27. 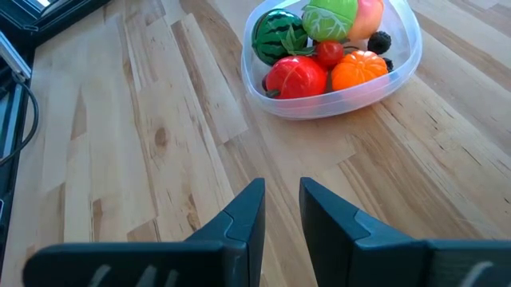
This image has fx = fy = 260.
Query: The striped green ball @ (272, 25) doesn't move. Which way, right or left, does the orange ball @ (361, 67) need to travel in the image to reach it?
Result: Left.
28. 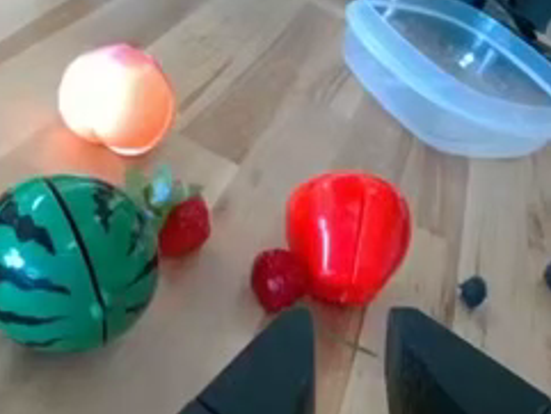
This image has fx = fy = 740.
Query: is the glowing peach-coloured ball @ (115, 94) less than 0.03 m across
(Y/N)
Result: N.
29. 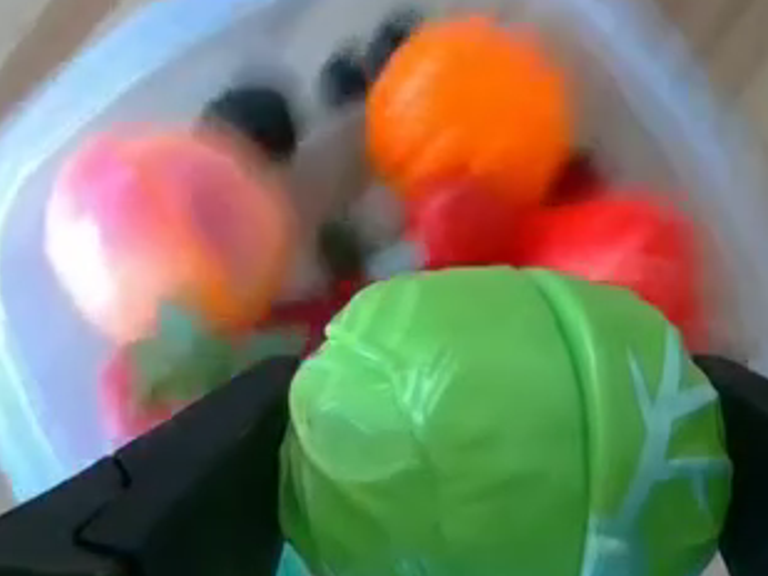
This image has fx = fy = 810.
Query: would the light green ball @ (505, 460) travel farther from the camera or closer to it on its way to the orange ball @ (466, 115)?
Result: Farther.
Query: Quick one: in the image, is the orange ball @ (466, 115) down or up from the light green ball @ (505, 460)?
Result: Up.
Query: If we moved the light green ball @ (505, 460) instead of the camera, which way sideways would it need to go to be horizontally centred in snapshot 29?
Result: Left.
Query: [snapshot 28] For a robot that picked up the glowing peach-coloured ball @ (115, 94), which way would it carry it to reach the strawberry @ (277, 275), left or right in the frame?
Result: Right.
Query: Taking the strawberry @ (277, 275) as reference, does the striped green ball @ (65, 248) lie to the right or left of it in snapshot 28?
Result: Left.
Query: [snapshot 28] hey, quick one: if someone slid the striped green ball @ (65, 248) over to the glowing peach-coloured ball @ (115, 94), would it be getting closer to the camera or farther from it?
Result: Farther.
